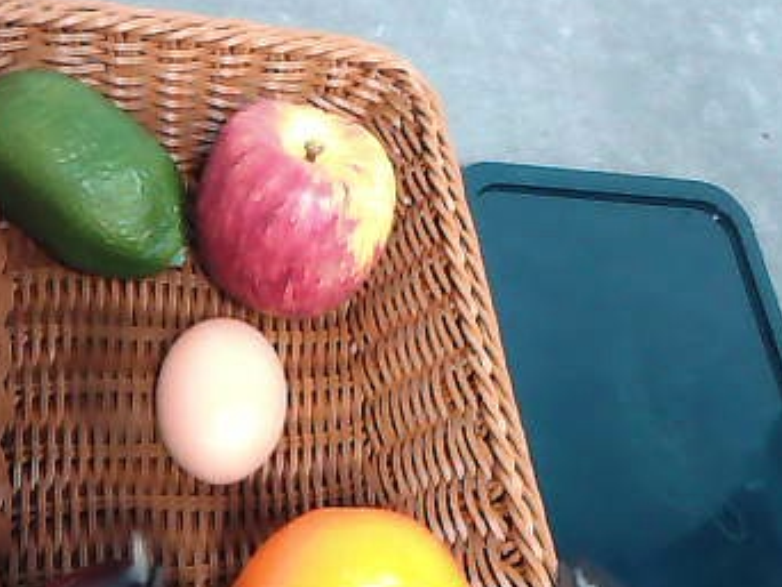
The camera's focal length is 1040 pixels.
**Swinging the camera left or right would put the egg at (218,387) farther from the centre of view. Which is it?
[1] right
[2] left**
[1]

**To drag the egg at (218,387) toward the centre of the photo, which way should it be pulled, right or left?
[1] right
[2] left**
[1]

